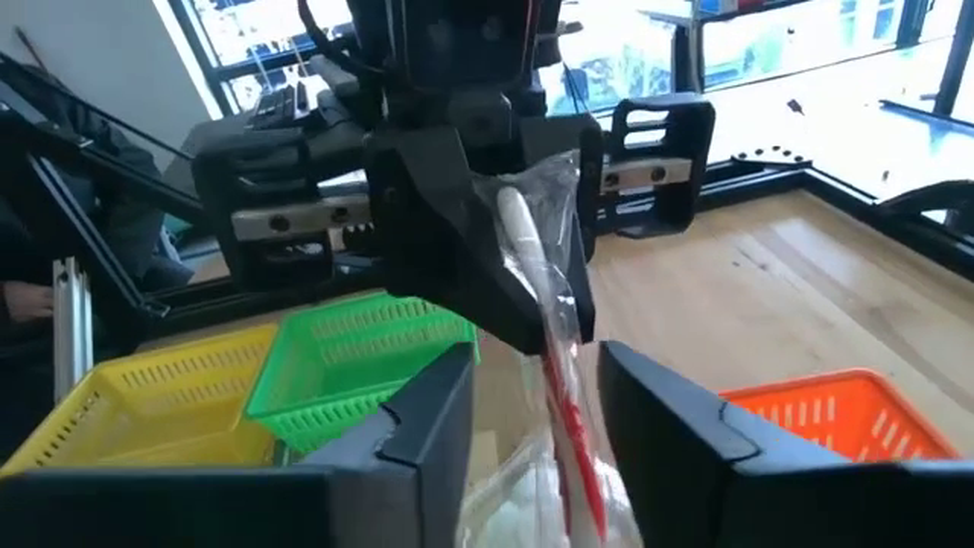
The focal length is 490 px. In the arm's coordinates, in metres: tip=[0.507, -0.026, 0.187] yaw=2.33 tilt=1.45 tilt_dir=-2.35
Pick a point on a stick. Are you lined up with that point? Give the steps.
Stick: at (566, 411)
Going straight down, the gripper lands at: (545, 362)
Gap right in the image ≈ 0.003 m
Gap up in the image ≈ -0.004 m
Image right, in the arm's axes = (cos(yaw), sin(yaw)) = (cos(2.33), sin(2.33)) = (-0.688, 0.725)
Image up, in the arm's axes = (-sin(yaw), cos(yaw)) = (-0.725, -0.688)
Move = gap right × image right + gap up × image up = 0.003 × (-0.688, 0.725) + (-0.004) × (-0.725, -0.688) = (0.001, 0.005) m
Goal = tip + move = (0.507, -0.026) + (0.001, 0.005) = (0.508, -0.021) m
Distance to move = √(0.001² + 0.005²) = 0.005 m
Lined up (within 0.02 m)? 0.005 < 0.02, so yes
